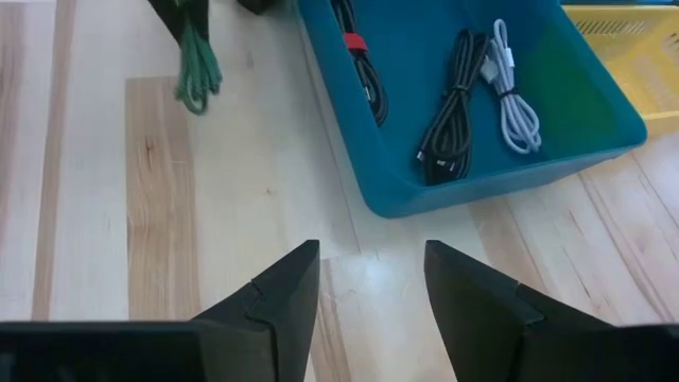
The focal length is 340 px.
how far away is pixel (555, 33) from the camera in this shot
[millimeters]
approximately 272 millimeters

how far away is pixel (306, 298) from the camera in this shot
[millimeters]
approximately 83 millimeters

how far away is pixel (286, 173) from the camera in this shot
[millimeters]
approximately 237 millimeters

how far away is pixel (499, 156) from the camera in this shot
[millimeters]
approximately 278 millimeters

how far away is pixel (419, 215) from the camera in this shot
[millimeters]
approximately 244 millimeters

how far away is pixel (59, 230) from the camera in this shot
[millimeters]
approximately 195 millimeters

